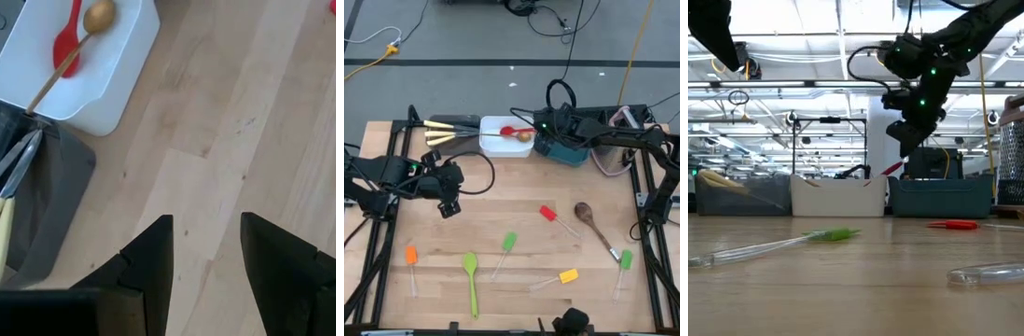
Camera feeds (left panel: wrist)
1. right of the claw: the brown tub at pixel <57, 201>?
no
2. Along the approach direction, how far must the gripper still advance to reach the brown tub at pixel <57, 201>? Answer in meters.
0.195 meters
